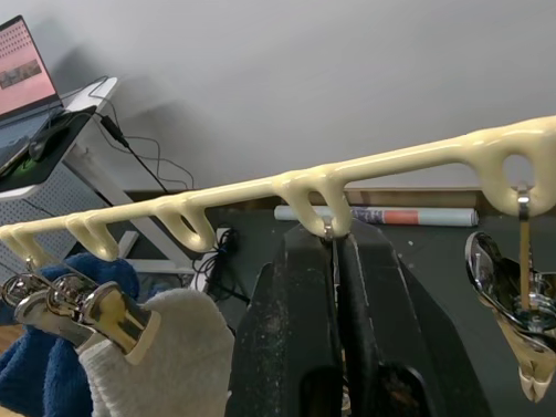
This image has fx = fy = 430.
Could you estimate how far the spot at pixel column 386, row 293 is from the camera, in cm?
7.0
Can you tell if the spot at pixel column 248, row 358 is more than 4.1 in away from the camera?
no
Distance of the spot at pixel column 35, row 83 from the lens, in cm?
108.2
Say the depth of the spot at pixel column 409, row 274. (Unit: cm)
7.4
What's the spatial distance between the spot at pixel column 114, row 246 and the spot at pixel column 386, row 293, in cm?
7.9
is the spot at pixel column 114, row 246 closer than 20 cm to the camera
yes
